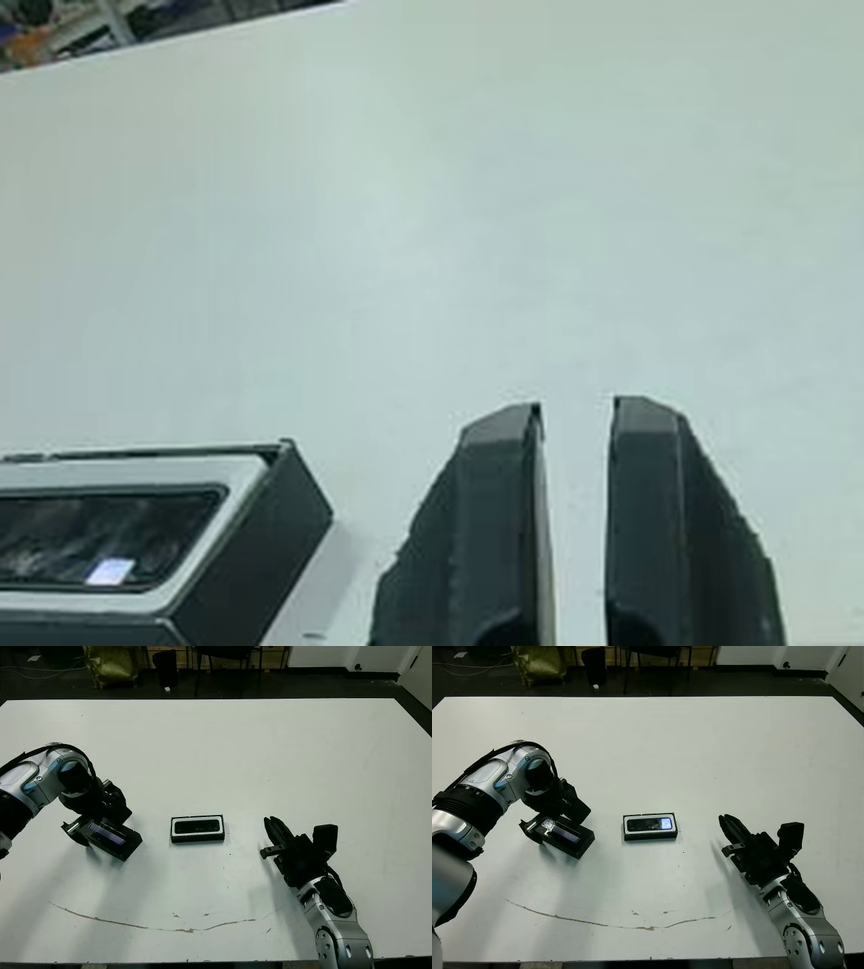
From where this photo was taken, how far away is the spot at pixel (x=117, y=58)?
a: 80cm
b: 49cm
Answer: a
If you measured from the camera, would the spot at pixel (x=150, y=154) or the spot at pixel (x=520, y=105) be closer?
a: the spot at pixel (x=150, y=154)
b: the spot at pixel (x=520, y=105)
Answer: b
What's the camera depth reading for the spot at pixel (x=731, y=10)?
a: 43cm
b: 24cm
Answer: a
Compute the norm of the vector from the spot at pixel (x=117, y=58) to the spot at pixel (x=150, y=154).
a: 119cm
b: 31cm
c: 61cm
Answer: b
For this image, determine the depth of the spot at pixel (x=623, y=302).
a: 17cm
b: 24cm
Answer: b
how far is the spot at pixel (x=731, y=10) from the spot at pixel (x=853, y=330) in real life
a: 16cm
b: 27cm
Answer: b
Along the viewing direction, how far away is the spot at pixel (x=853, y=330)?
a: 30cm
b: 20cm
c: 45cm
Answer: b
